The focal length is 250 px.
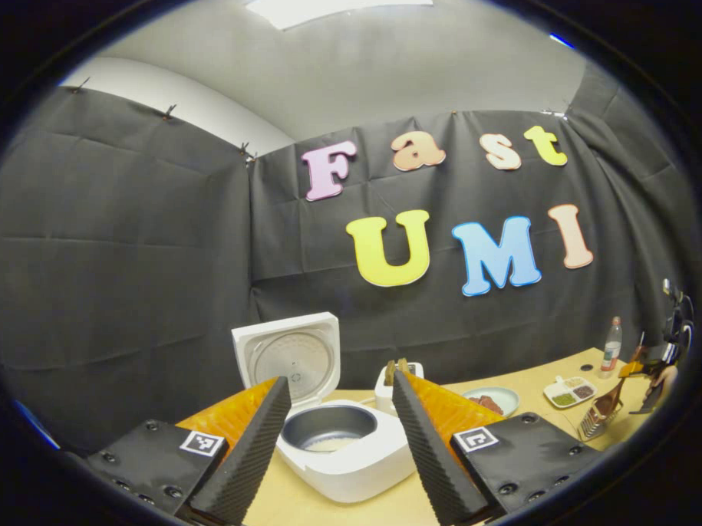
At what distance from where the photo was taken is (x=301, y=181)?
121.9 cm

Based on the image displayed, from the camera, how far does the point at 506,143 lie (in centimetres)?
88.1

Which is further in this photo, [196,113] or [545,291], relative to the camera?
[196,113]

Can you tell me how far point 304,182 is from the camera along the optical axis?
121.1 cm

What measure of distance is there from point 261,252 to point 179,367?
30.00 inches

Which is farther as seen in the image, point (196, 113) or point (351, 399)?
point (196, 113)

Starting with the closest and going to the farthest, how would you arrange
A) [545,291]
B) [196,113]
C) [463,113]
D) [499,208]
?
[545,291], [499,208], [463,113], [196,113]

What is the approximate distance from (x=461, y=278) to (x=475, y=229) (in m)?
0.235

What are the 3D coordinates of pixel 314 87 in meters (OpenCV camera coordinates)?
(-0.359, -2.200, 2.020)

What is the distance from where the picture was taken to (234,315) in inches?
40.35

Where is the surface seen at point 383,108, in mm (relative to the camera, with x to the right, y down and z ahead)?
(406, -2032, 2297)

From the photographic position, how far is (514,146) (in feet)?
2.847

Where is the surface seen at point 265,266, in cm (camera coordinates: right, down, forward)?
(-43.6, 1.9, 119.0)

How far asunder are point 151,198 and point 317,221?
2.499 feet

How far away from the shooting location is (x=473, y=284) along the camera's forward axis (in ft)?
2.875

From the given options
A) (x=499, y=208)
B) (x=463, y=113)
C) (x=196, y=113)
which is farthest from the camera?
(x=196, y=113)

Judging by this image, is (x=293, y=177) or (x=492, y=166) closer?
(x=492, y=166)

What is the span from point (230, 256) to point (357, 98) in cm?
242.9

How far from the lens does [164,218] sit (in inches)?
29.79

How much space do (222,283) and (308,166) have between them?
820mm

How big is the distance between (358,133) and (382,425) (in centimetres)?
139.5

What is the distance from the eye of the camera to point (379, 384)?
2.034ft

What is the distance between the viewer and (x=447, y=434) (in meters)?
0.072
